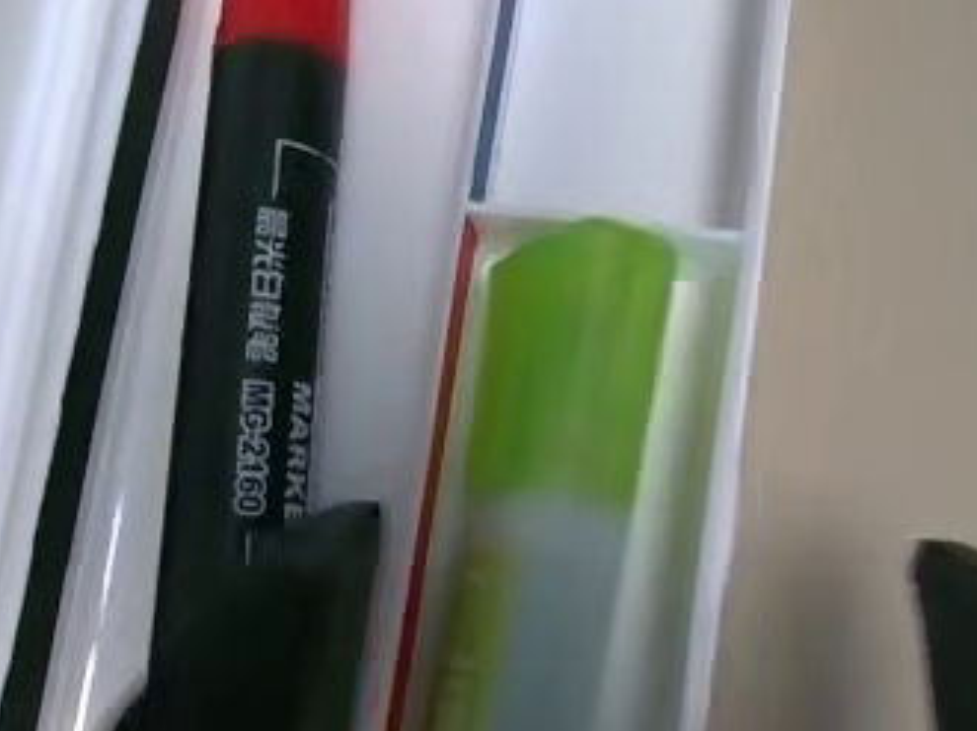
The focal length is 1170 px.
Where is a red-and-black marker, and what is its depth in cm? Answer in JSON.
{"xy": [276, 110], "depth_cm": 15.3}
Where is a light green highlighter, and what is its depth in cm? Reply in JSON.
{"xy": [578, 297], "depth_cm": 15.0}
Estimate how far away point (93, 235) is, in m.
0.154
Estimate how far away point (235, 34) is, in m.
0.156
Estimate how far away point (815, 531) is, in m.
0.154
